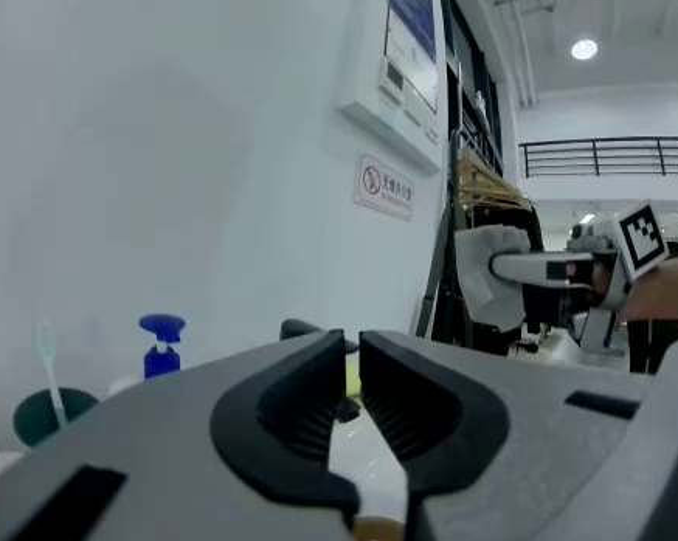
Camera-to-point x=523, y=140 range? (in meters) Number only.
3.69
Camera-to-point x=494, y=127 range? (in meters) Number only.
3.05
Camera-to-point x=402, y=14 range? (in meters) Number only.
0.41
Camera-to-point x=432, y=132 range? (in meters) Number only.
0.58
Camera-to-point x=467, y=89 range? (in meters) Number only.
1.62
